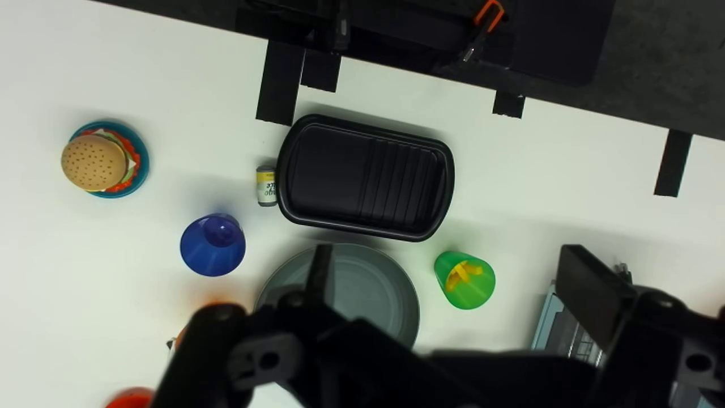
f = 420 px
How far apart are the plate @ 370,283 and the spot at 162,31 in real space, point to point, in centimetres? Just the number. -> 45.3
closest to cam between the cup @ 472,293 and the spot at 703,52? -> cup @ 472,293
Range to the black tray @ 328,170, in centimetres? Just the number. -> 60.7
